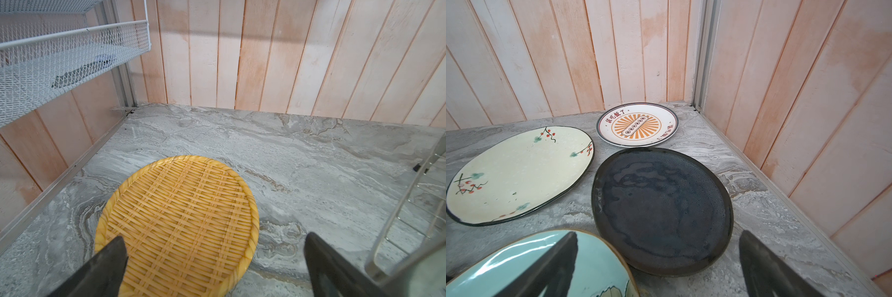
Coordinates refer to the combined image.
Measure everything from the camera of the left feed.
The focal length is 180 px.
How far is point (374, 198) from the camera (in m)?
0.259
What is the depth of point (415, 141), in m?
0.377
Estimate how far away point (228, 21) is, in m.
0.390
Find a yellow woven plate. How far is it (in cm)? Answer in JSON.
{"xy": [177, 220], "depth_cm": 21.6}
